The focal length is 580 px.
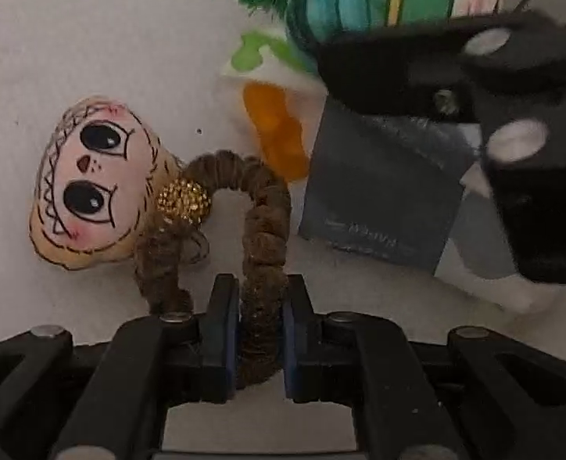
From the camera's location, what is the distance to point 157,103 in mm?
195

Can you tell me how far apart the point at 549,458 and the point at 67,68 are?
0.188 meters

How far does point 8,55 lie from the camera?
0.616 ft

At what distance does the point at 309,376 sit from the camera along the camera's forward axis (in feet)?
0.327

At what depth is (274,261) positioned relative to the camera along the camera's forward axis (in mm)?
133

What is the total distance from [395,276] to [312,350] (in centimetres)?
9.5

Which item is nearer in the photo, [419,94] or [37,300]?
[419,94]

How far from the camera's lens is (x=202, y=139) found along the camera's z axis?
19.4 cm

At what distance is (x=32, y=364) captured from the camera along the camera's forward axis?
0.281ft

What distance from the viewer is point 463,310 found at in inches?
7.63

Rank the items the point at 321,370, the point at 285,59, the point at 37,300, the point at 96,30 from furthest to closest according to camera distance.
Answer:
the point at 96,30
the point at 37,300
the point at 285,59
the point at 321,370

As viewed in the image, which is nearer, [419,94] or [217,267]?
[419,94]

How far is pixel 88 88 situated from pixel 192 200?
68 millimetres

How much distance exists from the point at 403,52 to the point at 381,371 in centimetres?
5.5

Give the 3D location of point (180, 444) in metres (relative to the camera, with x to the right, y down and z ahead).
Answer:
(-0.031, 0.068, 0.174)

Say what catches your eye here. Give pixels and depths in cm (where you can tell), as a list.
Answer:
- grey packet [374, 198]: 15.6 cm
- orange-and-white packet [272, 113]: 15.3 cm
- brown braided hair tie [264, 206]

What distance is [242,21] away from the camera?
20.6 cm

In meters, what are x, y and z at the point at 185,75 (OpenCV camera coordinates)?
(-0.034, -0.054, 0.198)
